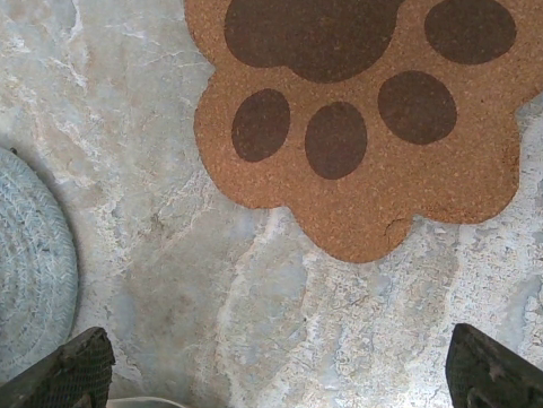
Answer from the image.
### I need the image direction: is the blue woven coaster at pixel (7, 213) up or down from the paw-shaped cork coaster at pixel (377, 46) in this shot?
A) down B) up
A)

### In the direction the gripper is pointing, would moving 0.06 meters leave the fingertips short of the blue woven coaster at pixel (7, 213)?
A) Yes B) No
A)

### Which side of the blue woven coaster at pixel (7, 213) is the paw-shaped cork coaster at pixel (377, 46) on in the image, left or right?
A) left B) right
B)

